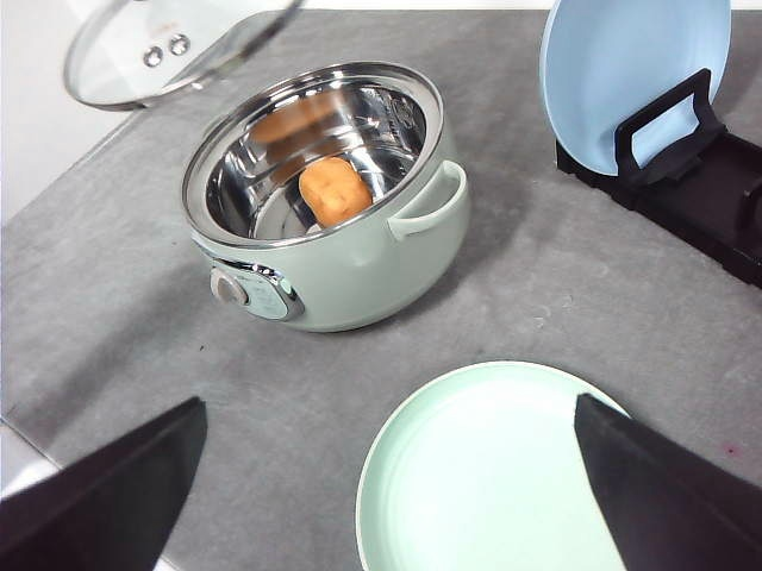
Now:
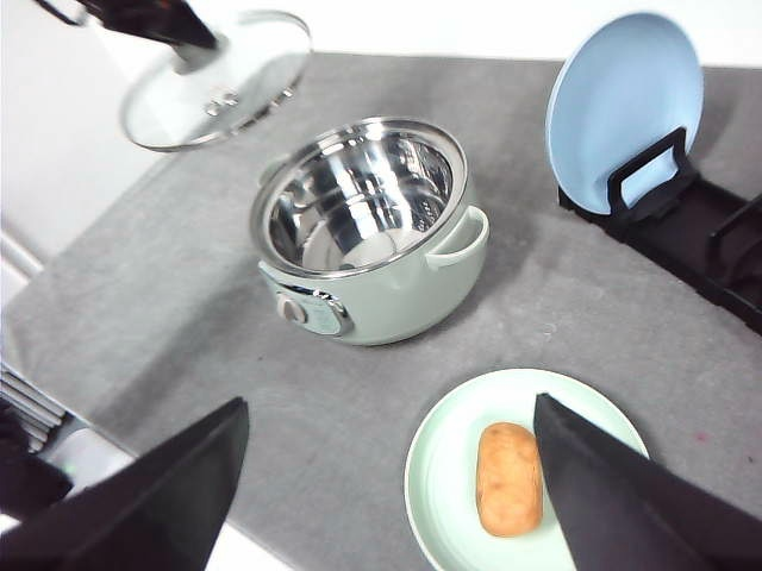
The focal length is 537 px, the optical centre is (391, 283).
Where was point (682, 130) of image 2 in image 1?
[706, 72]
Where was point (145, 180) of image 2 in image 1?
[98, 149]
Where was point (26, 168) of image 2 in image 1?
out of view
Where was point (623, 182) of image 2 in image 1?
[633, 136]
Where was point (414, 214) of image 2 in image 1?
[387, 179]
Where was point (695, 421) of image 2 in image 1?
[724, 428]
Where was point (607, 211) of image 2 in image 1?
[614, 171]
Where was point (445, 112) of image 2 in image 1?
[430, 68]
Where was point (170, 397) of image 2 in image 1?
[97, 393]
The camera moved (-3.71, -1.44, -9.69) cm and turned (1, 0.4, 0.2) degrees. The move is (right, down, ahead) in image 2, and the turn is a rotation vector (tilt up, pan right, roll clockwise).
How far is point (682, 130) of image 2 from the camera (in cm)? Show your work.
Match in image 1: (706, 72)
Lens distortion: small
With the camera's turn undone = (706, 72) rotated by (-1, -0.4, -0.2) degrees = (698, 82)
Shift in y = 82 - 130 = -48 px
Pixels from centre = 82 - 283 = -201 px
Depth = (focal length * move down - pixels from centre * move ahead) / shift = (537 * (-1.44) - (-201) * (-9.69)) / (-48) = (-773.28 - 1947.69) / (-48) = -2720.97 / (-48) = 56.7 cm
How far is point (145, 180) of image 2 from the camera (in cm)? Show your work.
Match in image 1: (98, 149)
Lens distortion: small
With the camera's turn undone = (98, 149) rotated by (-1, -0.4, -0.2) degrees = (94, 159)
Shift in x = 94 - 145 = -51 px
Pixels from centre = 94 - 391 = -297 px
Depth = (focal length * move right - pixels from centre * move ahead) / shift = (537 * (-3.71) - (-297) * (-9.69)) / (-51) = (-1992.27 - 2877.93) / (-51) = -4870.2 / (-51) = 95.5 cm
